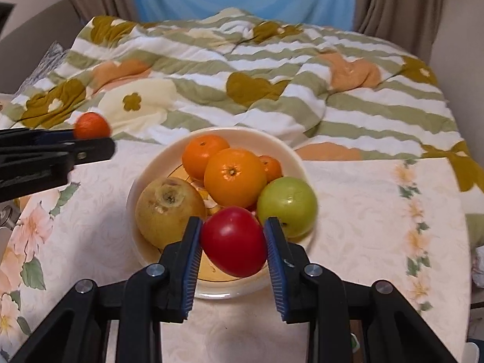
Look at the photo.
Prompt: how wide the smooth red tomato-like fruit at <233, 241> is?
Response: 1.1 in

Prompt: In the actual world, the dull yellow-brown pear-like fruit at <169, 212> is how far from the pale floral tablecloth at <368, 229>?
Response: 8.3 in

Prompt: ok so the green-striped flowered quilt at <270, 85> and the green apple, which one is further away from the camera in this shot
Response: The green-striped flowered quilt

